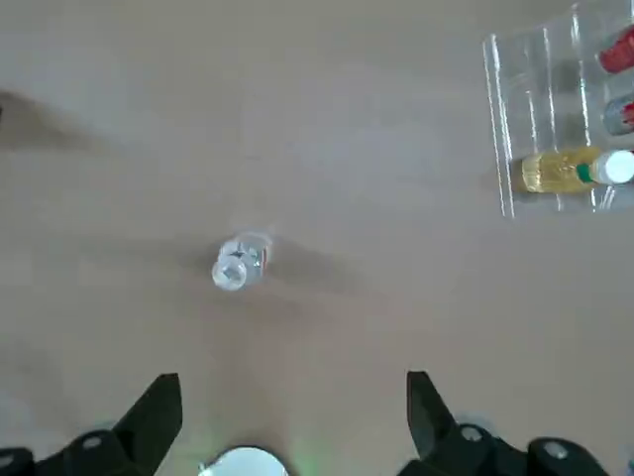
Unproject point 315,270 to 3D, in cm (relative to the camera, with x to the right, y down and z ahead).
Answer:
(-0.5, 5.3, 66.6)

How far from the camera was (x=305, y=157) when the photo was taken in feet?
2.102

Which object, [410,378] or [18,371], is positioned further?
[18,371]

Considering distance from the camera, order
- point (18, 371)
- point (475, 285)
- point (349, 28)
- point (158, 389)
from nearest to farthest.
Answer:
1. point (158, 389)
2. point (349, 28)
3. point (475, 285)
4. point (18, 371)

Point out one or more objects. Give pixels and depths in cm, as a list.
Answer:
- drink (235, 263): 48.0 cm

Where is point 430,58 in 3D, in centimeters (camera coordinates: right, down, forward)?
(18.1, -29.3, 61.5)

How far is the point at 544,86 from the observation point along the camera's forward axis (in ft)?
2.014

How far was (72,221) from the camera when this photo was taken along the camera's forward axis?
0.666 m

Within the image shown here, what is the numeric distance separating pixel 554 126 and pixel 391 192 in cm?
28.4

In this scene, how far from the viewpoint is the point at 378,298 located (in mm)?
669

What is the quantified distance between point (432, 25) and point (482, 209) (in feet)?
1.014

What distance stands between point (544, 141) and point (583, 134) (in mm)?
64

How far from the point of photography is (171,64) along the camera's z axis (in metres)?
0.627

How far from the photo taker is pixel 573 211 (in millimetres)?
638

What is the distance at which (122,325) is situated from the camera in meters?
0.688

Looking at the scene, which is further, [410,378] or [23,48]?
[23,48]

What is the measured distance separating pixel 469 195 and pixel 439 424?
591mm

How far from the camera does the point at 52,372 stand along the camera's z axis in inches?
27.65
